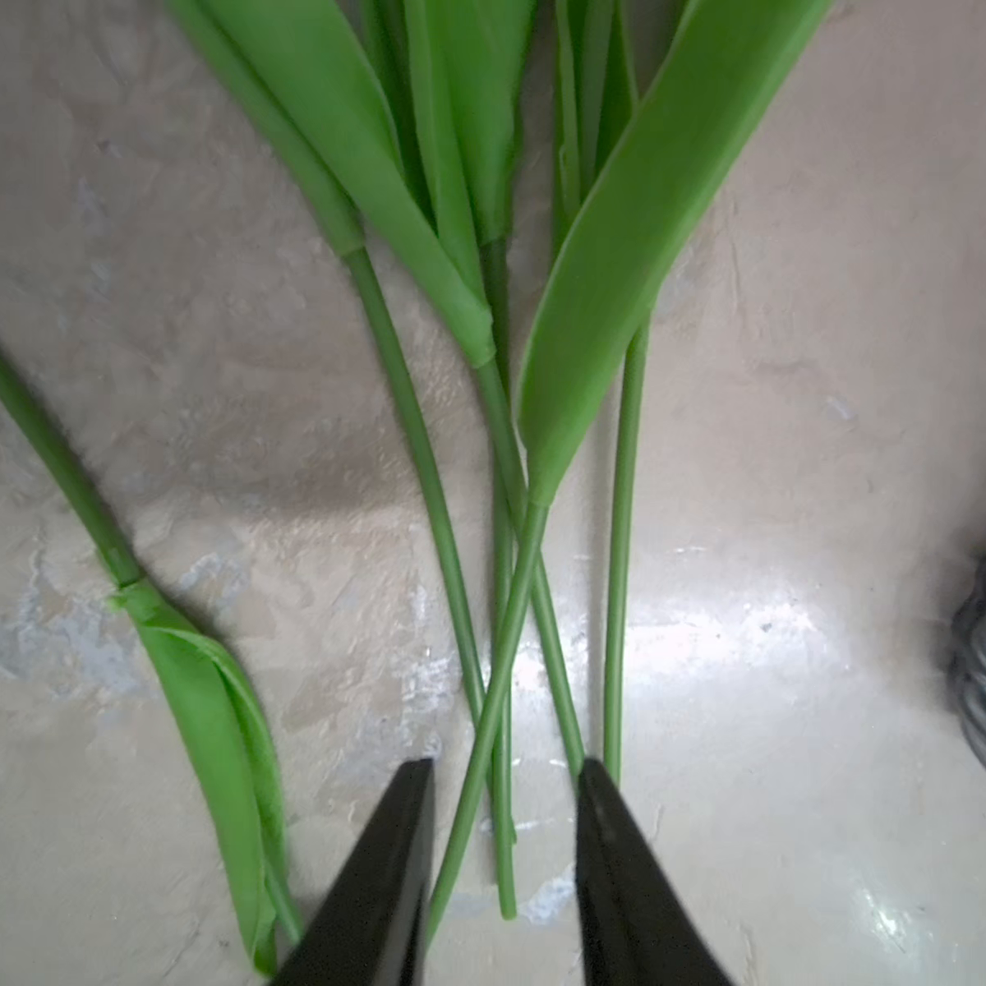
<question>how far is the hand from the green leaf at (298, 46) at the finger tips
A rough figure will do. Don't use digits.</question>
<answer>one hundred twenty-one millimetres</answer>
<question>lateral offset of the thin green stem at (507, 634) from the gripper fingers? A rough figure will do. Don't use digits.</question>
<answer>right three millimetres</answer>
<question>If the gripper moves 70 millimetres in the direction it points, is it still short of the thin green stem at (507, 634), or not?</question>
<answer>no</answer>
